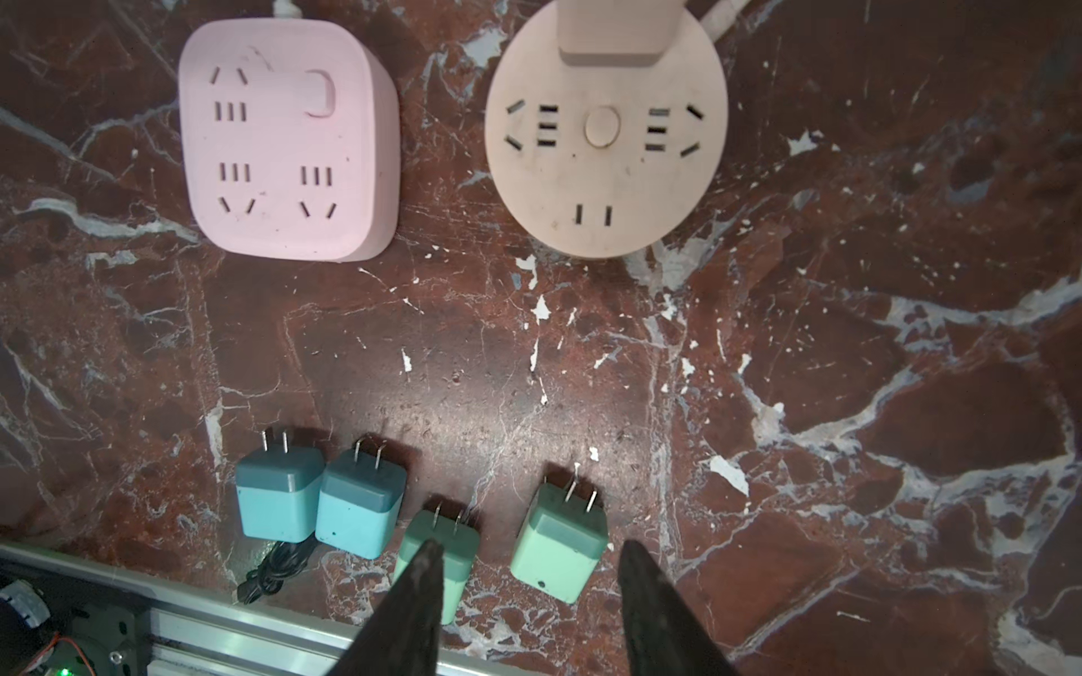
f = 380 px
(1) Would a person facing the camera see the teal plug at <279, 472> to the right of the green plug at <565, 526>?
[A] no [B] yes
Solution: [B] yes
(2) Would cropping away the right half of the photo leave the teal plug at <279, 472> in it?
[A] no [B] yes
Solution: [B] yes
